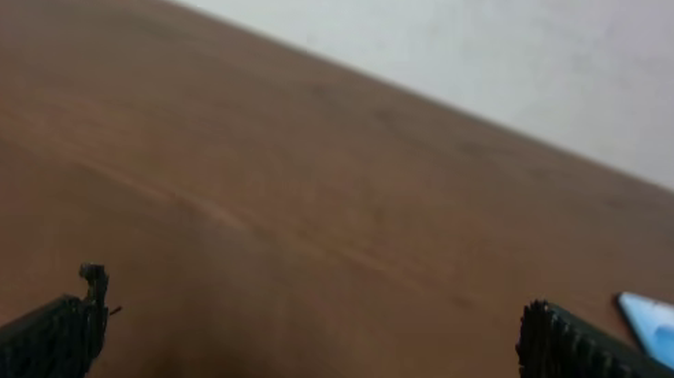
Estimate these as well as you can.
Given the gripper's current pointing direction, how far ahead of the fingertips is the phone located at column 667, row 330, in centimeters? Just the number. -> 19.9
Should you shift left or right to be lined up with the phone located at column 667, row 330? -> right
